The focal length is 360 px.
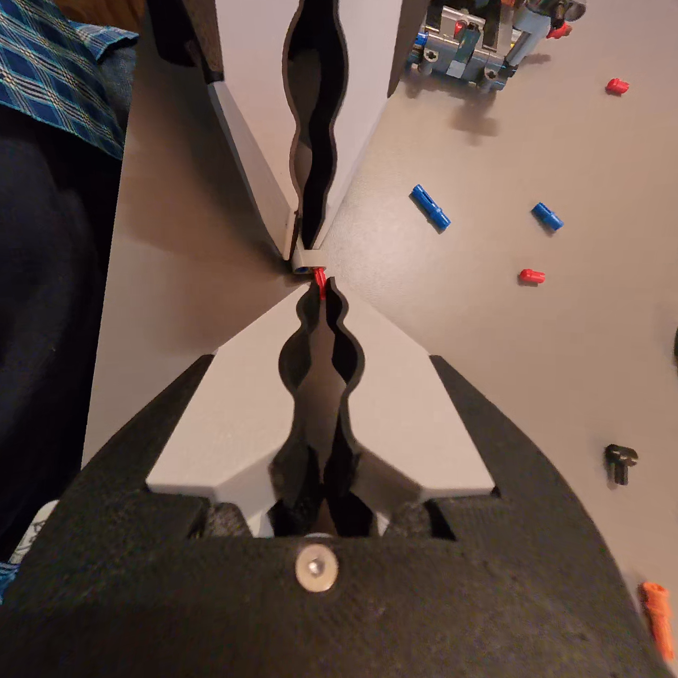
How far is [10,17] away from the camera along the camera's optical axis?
0.15m

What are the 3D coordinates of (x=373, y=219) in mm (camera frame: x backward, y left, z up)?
(-166, -16, 57)

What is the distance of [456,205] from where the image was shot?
0.17 metres

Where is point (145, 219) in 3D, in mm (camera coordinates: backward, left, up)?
(-148, 83, 52)

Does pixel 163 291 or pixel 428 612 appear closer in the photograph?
pixel 428 612

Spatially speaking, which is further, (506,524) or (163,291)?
(163,291)

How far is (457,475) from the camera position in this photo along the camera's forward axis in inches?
2.70

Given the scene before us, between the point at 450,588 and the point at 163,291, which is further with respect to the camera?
the point at 163,291

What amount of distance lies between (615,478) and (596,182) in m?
0.14

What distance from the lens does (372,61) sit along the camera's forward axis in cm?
11.8

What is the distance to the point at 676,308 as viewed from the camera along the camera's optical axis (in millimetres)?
185

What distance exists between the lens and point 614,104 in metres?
0.20

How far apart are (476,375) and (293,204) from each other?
0.10 metres

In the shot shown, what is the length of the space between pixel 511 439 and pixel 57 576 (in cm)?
8.0

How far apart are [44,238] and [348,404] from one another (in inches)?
6.23

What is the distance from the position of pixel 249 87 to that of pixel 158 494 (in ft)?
0.36

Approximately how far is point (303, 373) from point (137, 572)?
0.219ft

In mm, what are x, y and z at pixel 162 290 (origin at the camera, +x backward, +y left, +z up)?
(-144, 73, 21)

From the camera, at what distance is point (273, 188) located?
12.2cm

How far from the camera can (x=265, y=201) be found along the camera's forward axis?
12.6cm

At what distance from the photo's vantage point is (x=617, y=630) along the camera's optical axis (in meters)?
0.05
